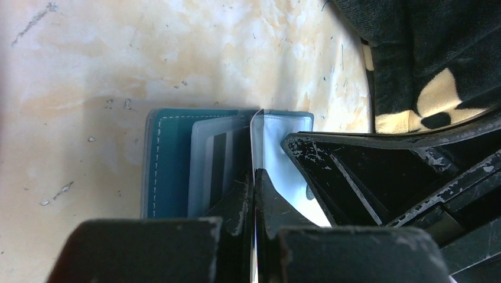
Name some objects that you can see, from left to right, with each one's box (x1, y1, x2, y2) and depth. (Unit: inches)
1. teal leather wallet: [141, 108, 313, 218], 4.4 in
2. black patterned blanket: [329, 0, 501, 133], 8.8 in

